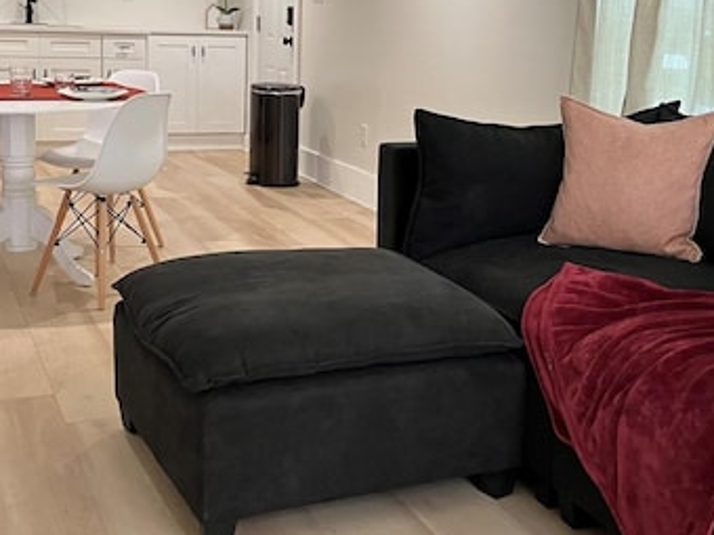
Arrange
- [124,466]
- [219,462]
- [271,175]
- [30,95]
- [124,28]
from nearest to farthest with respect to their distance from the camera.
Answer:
[219,462] < [124,466] < [30,95] < [271,175] < [124,28]

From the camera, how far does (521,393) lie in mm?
2536

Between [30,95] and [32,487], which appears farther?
[30,95]

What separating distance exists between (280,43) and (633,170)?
512 centimetres

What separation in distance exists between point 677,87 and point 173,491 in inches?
93.8

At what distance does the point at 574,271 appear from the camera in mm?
2614

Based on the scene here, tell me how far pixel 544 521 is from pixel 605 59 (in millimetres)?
2282

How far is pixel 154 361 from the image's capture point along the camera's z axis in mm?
2529

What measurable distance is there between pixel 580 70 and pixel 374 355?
236cm

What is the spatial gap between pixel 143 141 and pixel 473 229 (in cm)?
146

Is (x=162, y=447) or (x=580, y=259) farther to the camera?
(x=580, y=259)

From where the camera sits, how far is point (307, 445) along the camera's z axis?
2310mm

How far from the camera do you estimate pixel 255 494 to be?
2.29 m

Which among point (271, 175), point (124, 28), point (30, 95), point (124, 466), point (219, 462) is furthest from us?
point (124, 28)

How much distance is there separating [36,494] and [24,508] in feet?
0.25

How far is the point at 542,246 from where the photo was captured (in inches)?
124

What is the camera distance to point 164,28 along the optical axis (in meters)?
8.66

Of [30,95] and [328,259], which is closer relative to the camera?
[328,259]

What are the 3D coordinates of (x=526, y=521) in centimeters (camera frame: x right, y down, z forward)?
(39, 58, 250)

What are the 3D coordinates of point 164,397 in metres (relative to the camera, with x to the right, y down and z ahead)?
(-0.43, 0.29, 2.44)

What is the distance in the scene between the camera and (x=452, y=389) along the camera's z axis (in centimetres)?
244

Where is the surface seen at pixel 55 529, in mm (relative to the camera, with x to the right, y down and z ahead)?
(-667, 578, 2414)

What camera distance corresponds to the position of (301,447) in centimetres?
230
